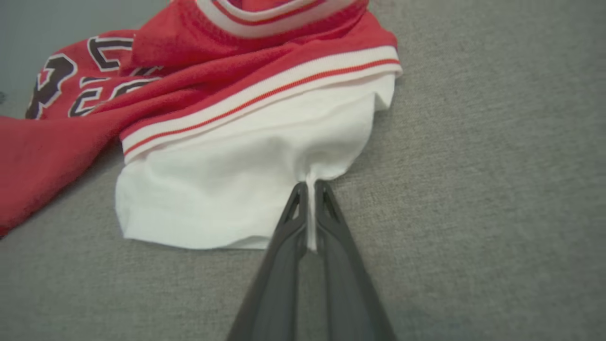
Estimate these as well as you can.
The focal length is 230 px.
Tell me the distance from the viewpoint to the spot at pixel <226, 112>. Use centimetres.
Close to 13.5 cm.
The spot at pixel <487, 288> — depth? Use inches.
Somewhere near 3.1 in.
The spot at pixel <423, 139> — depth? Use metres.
Roughly 0.105 m.
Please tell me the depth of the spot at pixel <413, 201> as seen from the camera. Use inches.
3.8 in, roughly.
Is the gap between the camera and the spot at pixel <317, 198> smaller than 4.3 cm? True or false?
False
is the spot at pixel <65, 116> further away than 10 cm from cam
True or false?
True
